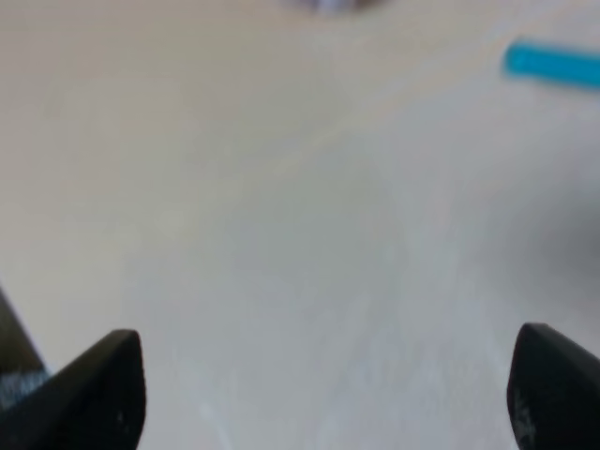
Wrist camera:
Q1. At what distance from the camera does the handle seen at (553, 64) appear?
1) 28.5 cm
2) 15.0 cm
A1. 1) 28.5 cm

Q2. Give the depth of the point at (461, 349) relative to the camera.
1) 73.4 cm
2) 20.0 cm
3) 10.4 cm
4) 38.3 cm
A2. 4) 38.3 cm

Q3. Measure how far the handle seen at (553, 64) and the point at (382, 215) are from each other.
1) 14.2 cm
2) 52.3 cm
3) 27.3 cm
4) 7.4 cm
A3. 1) 14.2 cm

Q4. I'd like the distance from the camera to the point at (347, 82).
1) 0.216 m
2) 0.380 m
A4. 2) 0.380 m

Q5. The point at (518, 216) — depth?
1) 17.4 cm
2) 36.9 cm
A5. 2) 36.9 cm

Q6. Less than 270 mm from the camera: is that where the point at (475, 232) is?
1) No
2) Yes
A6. 1) No

